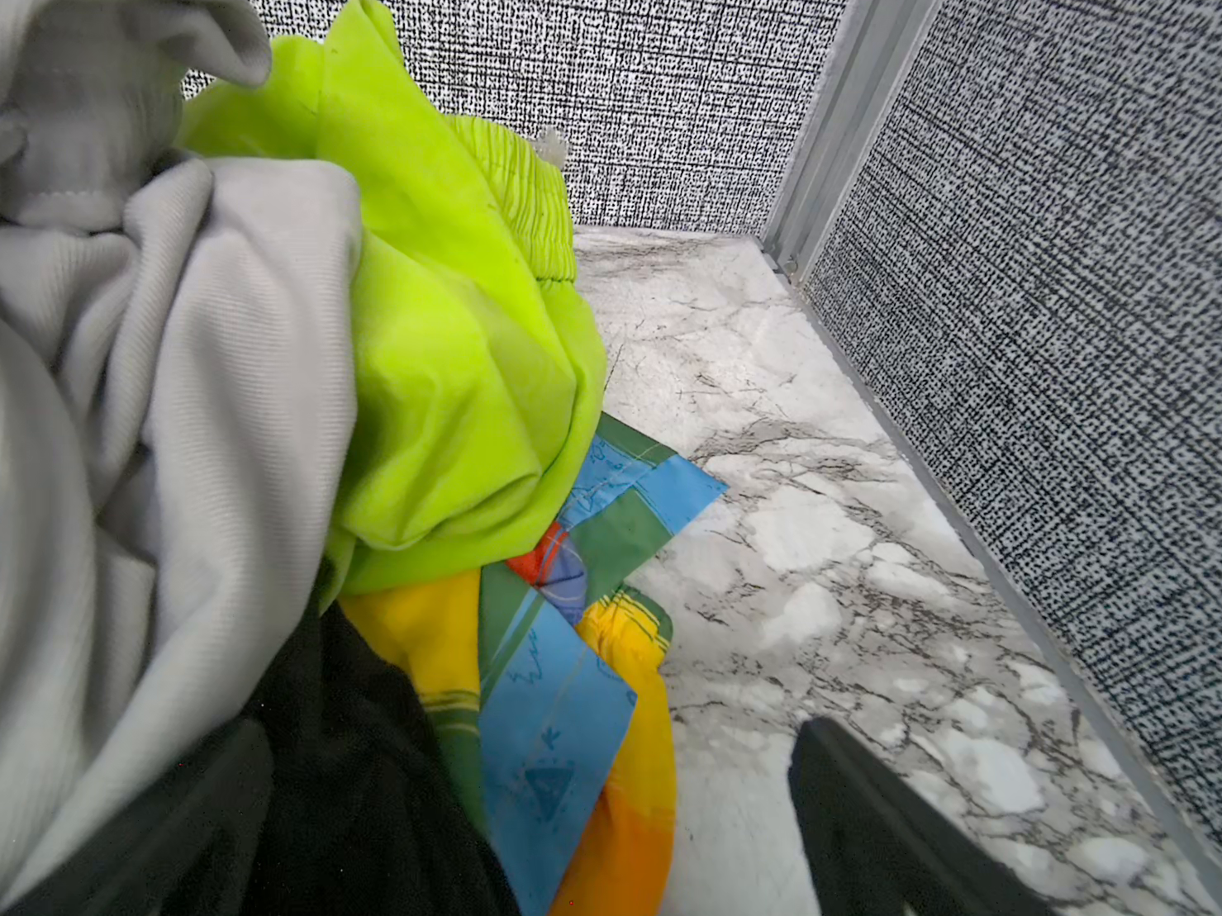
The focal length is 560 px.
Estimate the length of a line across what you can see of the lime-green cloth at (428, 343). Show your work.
Real span ≈ 17.1 cm
Endpoints: (331, 27), (495, 560)
Apparent span = √((495 − 331)² + (560 − 27)²) = 558 px
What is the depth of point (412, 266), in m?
0.14
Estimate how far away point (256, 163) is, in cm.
13.1
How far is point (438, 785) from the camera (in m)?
0.12
